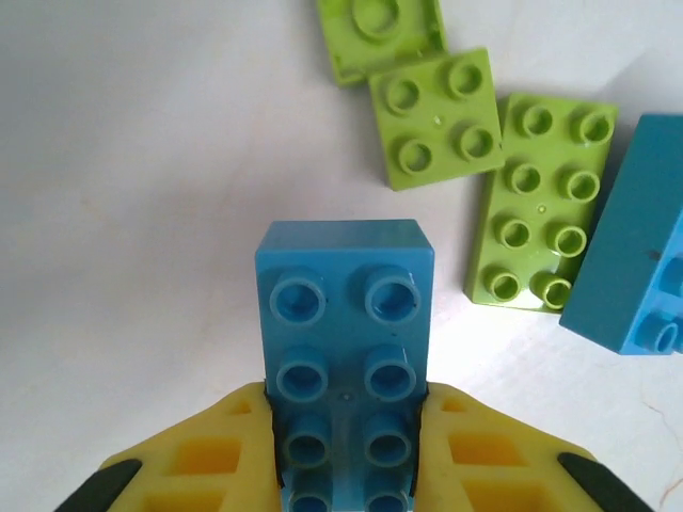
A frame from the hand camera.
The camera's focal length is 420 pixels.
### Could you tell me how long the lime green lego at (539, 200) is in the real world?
~62 mm

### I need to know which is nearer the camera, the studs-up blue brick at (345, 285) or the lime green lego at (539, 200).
the studs-up blue brick

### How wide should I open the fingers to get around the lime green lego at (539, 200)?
~32 mm

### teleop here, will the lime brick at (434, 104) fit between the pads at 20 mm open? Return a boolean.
false

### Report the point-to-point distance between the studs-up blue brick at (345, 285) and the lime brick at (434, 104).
~62 mm

